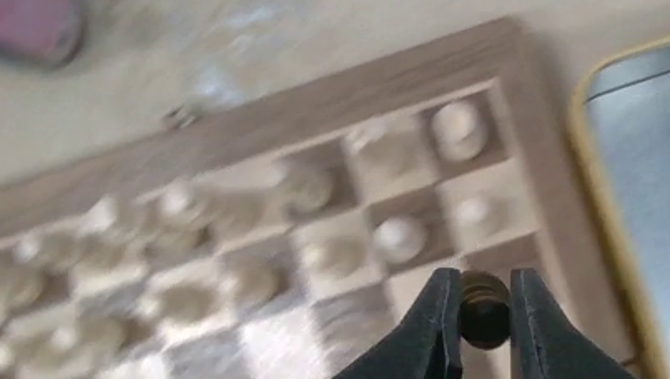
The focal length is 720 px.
closer one (the point at <507, 165>, the point at <32, 9>): the point at <507, 165>
the point at <188, 346> / the point at <536, 191> distance: 6 inches
Euclidean the point at <68, 268>–the point at <507, 165>: 7 inches
Euclidean the point at <339, 32>–the point at <32, 9>: 5 inches
the point at <68, 268> distance from lens: 12 inches
lens-to-point at <251, 120> distance: 12 inches
camera depth of the point at <536, 191>: 11 inches
sensor-to-point at <339, 32> distance: 13 inches
